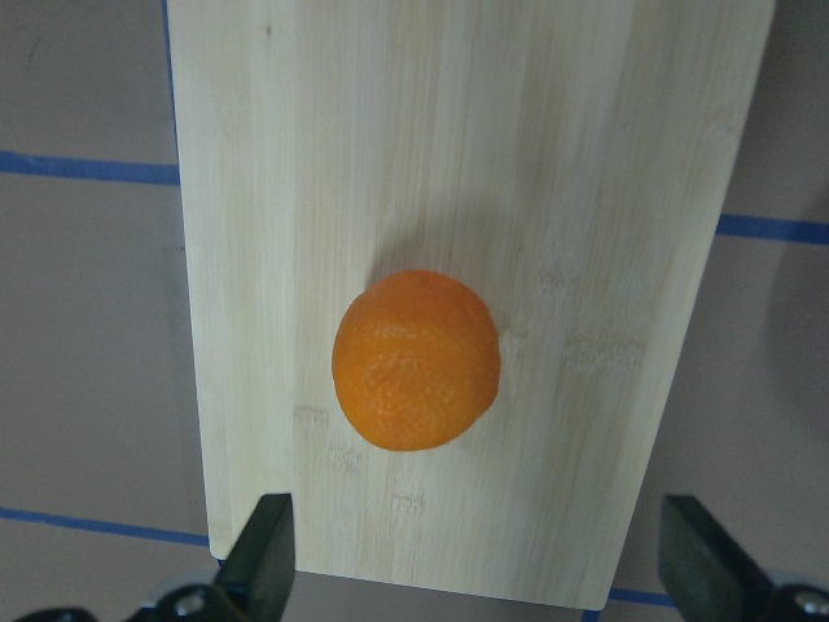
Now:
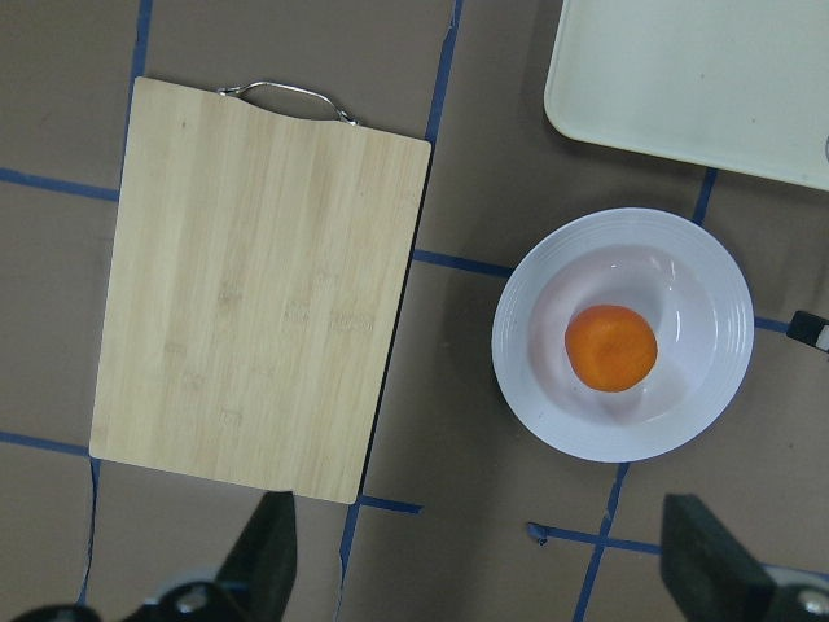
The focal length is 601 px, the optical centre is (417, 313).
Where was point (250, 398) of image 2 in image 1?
[435, 478]
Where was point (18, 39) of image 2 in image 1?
out of view
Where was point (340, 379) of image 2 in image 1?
[581, 445]
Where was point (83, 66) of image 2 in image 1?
out of view
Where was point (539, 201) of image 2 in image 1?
out of view
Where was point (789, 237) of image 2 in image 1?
out of view
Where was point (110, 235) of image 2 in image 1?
[181, 245]
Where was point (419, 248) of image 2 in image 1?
[729, 212]
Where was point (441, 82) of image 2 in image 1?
out of view
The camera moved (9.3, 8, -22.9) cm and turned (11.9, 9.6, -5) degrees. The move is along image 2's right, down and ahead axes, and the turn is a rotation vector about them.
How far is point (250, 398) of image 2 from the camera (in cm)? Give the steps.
Same point in image 1: (435, 478)
Lens distortion: small
With the camera's turn undone = (435, 478) rotated by (-11.9, -9.6, 5) degrees = (309, 622)
Parallax in y = 622 - 398 = 224 px
Pixels from centre = 622 - 313 = 309 px
Depth = (focal length · move down - pixels from centre · move ahead) / parallax = (601 · 8 - 309 · (-22.9)) / 224 = (4808 - (-7076.1)) / 224 = 11884.1 / 224 = 53.1 cm
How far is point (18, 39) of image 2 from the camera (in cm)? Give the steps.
Same point in image 1: out of view, so can't triangulate
Depth ≈ 47.5 cm
